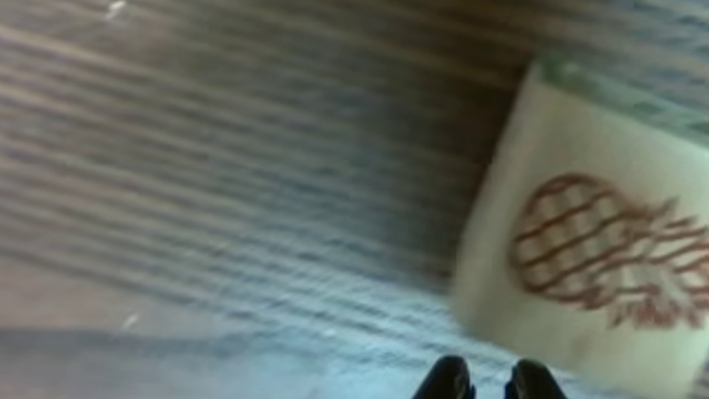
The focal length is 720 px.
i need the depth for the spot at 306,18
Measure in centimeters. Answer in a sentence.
The spot at 306,18 appears at a camera distance of 10.6 cm.
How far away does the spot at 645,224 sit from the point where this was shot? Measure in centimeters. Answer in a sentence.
The z-distance from the camera to the spot at 645,224 is 7.7 cm.
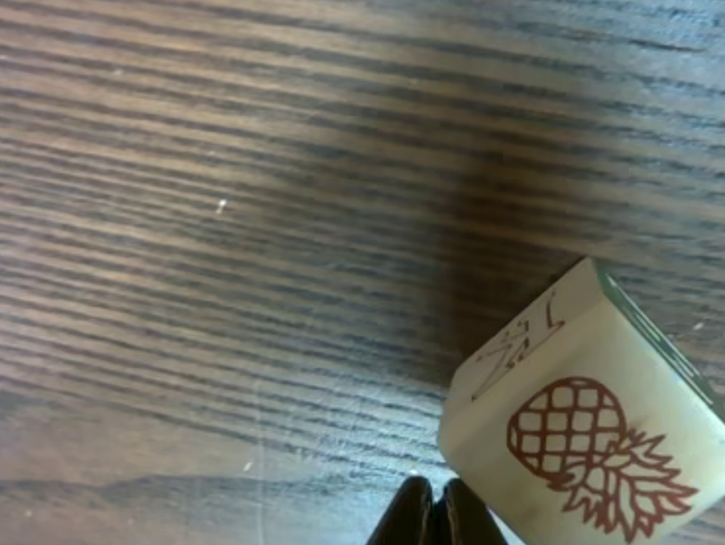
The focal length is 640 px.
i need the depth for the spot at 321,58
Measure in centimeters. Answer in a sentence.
The spot at 321,58 appears at a camera distance of 10.6 cm.
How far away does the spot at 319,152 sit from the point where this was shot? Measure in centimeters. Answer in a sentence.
The z-distance from the camera to the spot at 319,152 is 10.9 cm.
